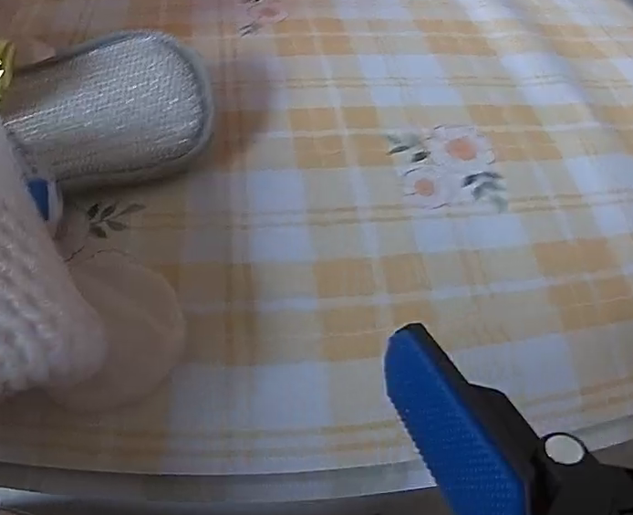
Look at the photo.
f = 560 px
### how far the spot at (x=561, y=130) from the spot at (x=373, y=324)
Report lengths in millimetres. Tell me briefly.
Straight line: 185 mm.

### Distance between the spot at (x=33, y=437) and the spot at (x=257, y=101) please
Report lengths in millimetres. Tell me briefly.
Roughly 213 mm in a straight line.

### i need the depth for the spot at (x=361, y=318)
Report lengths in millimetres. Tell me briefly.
Close to 229 mm.

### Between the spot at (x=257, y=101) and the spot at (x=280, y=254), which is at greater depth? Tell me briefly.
The spot at (x=257, y=101) is more distant.

